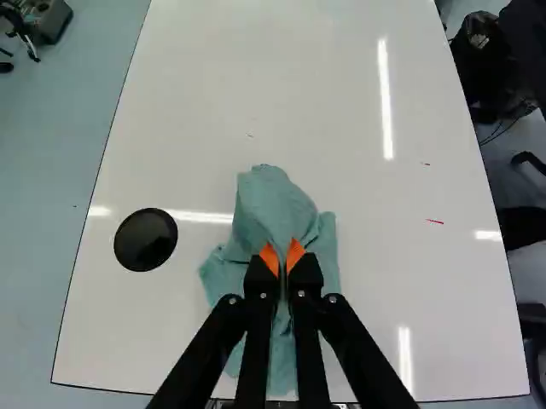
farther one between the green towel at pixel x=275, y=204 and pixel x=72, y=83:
pixel x=72, y=83
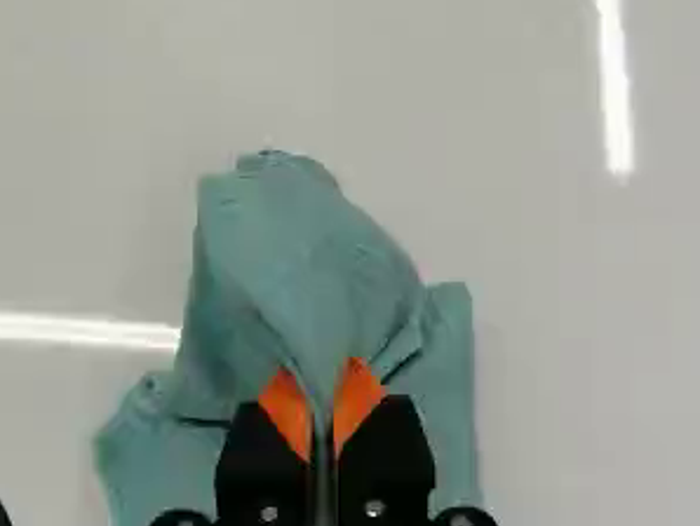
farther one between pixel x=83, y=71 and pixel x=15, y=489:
pixel x=83, y=71
